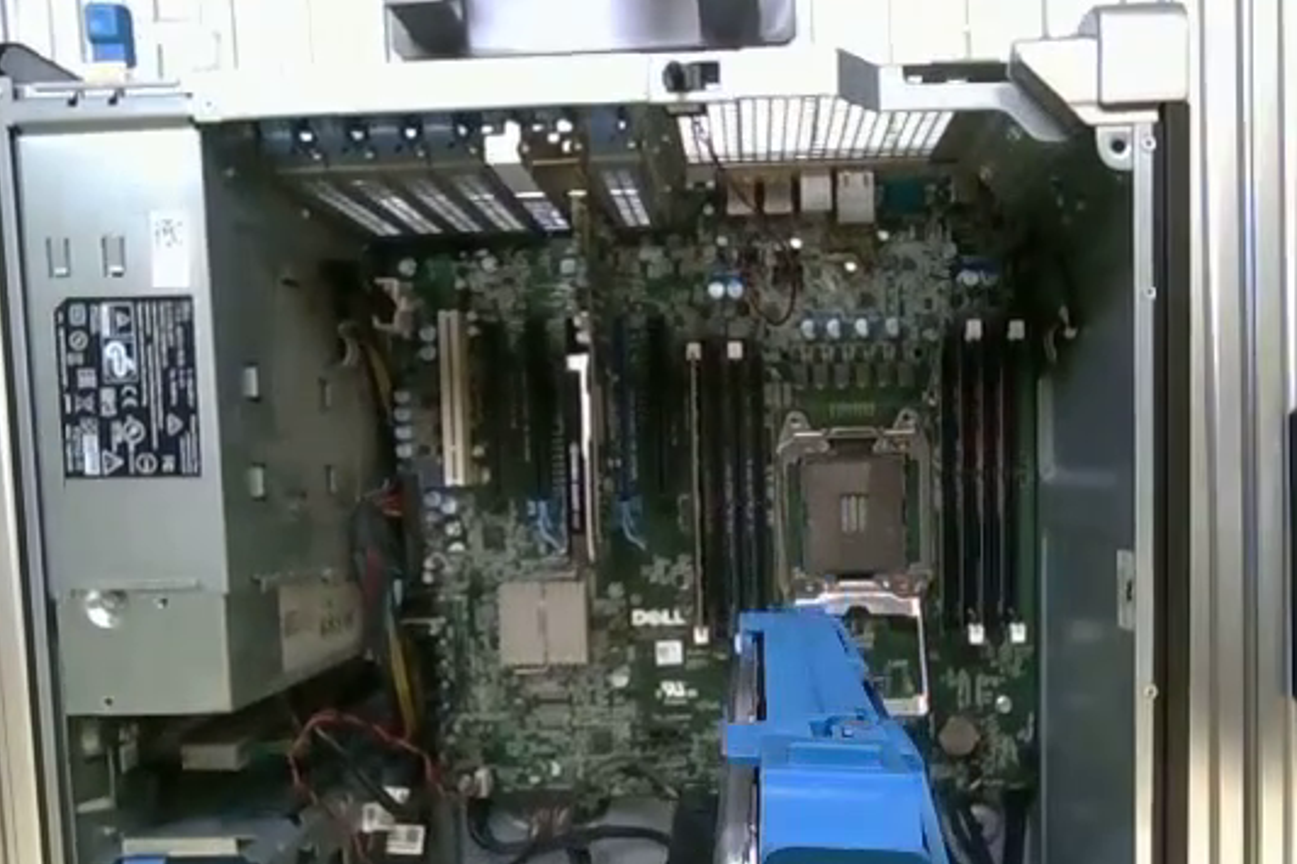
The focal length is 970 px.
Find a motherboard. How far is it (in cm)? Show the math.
Location: (660, 434)
Edges: (410, 495), (1033, 483)
Apparent span = √((1033 - 410)² + (495 - 483)²) = 623 px
Actual span ≈ 31.9 cm
Distance from the camera = focal length · actual span / apparent span = 970 · 31.9 / 623 = 49.7 cm
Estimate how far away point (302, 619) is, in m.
0.411
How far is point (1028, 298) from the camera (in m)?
0.483
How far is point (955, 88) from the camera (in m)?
0.344
